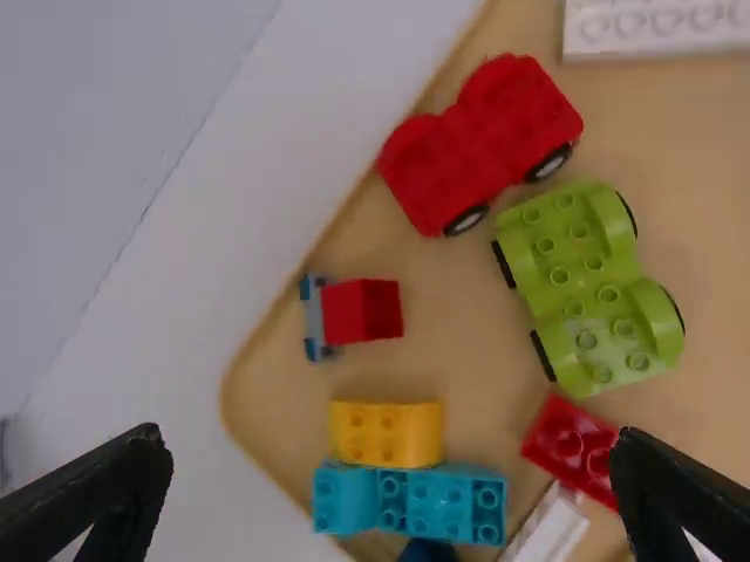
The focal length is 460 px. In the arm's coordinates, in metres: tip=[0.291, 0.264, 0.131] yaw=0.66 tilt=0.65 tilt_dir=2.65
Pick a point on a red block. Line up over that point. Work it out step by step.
Red block: at (571, 450)
Spot straight below the gripper: (474, 384)
Error right in the image ≈ 0.046 m
Error up in the image ≈ -0.027 m
Image right, in the arm's axes = (cos(yaw), sin(yaw)) = (cos(0.66), sin(0.66)) = (0.790, 0.613)
Image up, in the arm's axes = (-sin(yaw), cos(yaw)) = (-0.613, 0.790)
Move = error right * image right + error up * image up = 0.046 * (0.790, 0.613) + (-0.027) * (-0.613, 0.790) = (0.053, 0.007) m
Target = tip + move = (0.291, 0.264) + (0.053, 0.007) = (0.344, 0.271) m
Length of the move = sqrt(0.053^2 + 0.007^2) = 0.053 m
Already lined up (within 0.02 m)? 0.053 >= 0.02, so no
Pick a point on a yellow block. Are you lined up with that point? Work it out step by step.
Yellow block: at (387, 434)
Spot straight below the gripper: (474, 384)
Error right in the image ≈ -0.043 m
Error up in the image ≈ -0.025 m
Image right, in the arm's axes = (cos(yaw), sin(yaw)) = (cos(0.66), sin(0.66)) = (0.790, 0.613)
Image up, in the arm's axes = (-sin(yaw), cos(yaw)) = (-0.613, 0.790)
Move = error right * image right + error up * image up = -0.043 * (0.790, 0.613) + (-0.025) * (-0.613, 0.790) = (-0.019, -0.046) m
Target = tip + move = (0.291, 0.264) + (-0.019, -0.046) = (0.272, 0.218) m
Length of the move = sqrt((-0.019)^2 + (-0.046)^2) = 0.050 m
Lined up (within 0.02 m)? 0.050 >= 0.02, so no
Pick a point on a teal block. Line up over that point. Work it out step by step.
Teal block: at (410, 505)
Spot straight below the gripper: (474, 384)
Error right in the image ≈ -0.032 m
Error up in the image ≈ -0.060 m
Image right, in the arm's axes = (cos(yaw), sin(yaw)) = (cos(0.66), sin(0.66)) = (0.790, 0.613)
Image up, in the arm's axes = (-sin(yaw), cos(yaw)) = (-0.613, 0.790)
Move = error right * image right + error up * image up = -0.032 * (0.790, 0.613) + (-0.060) * (-0.613, 0.790) = (0.011, -0.067) m
Target = tip + move = (0.291, 0.264) + (0.011, -0.067) = (0.302, 0.197) m
Length of the move = sqrt(0.011^2 + (-0.067)^2) = 0.068 m
Already lined up (within 0.02 m)? 0.068 >= 0.02, so no
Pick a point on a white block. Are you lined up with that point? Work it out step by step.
White block: at (656, 26)
Spot straight below the gripper: (474, 384)
Error right in the image ≈ 0.096 m
Error up in the image ≈ 0.174 m
Image right, in the arm's axes = (cos(yaw), sin(yaw)) = (cos(0.66), sin(0.66)) = (0.790, 0.613)
Image up, in the arm's axes = (-sin(yaw), cos(yaw)) = (-0.613, 0.790)
Move = error right * image right + error up * image up = 0.096 * (0.790, 0.613) + 0.174 * (-0.613, 0.790) = (-0.031, 0.196) m
Target = tip + move = (0.291, 0.264) + (-0.031, 0.196) = (0.260, 0.460) m
Length of the move = sqrt((-0.031)^2 + 0.196^2) = 0.198 m
Lined up (within 0.02 m)? 0.198 >= 0.02, so no
